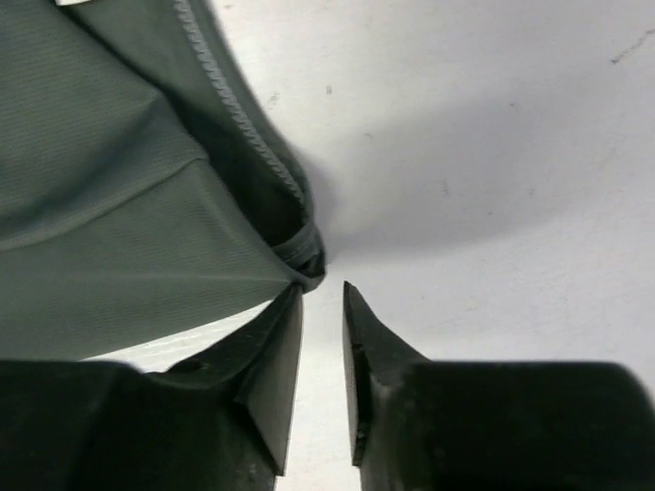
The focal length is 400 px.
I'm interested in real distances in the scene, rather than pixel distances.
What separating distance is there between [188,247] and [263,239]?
30 mm

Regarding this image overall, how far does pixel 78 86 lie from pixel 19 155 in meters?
0.035

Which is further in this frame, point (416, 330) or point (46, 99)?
point (416, 330)

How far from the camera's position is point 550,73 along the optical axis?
0.484ft

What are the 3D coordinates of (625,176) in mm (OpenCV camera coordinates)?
(122, -28, 168)

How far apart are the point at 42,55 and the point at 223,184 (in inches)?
2.76

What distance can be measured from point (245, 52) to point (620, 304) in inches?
8.06

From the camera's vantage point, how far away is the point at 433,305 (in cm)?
18.7

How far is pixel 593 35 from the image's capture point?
0.470ft

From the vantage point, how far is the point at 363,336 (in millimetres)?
94

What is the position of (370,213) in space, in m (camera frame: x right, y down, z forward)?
(0.014, -0.012, 0.165)

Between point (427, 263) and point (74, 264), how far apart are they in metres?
0.149

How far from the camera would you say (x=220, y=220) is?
154 millimetres

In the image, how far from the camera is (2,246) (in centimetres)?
15.0

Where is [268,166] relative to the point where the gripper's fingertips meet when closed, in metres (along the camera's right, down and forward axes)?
(-0.020, -0.048, 0.003)

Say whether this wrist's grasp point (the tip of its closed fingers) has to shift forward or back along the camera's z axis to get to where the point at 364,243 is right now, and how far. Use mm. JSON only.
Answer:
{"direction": "forward", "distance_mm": 22}

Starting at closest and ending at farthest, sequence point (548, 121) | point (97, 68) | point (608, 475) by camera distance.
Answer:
point (608, 475) → point (97, 68) → point (548, 121)

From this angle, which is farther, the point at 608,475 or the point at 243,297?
the point at 243,297

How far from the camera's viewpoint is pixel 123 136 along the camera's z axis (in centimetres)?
14.5

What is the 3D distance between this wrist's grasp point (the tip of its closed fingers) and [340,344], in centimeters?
5.3

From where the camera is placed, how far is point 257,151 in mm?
150

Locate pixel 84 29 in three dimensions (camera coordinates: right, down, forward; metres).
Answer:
(-0.082, -0.070, 0.130)

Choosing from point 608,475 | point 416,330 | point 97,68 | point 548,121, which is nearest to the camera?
point 608,475

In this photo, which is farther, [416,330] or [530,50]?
[416,330]

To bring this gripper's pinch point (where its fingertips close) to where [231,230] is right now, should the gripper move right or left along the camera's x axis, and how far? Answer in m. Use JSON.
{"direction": "left", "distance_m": 0.035}

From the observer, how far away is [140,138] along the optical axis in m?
0.144

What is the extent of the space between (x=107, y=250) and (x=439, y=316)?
0.484 ft
